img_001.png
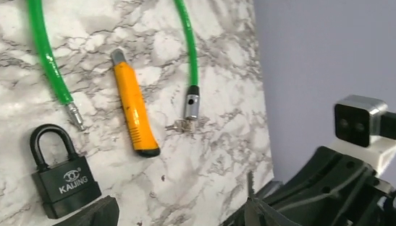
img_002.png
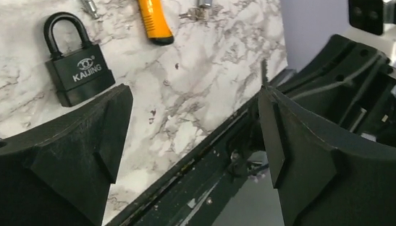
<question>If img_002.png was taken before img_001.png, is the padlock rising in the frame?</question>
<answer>No</answer>
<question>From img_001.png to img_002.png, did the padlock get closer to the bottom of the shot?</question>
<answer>No</answer>
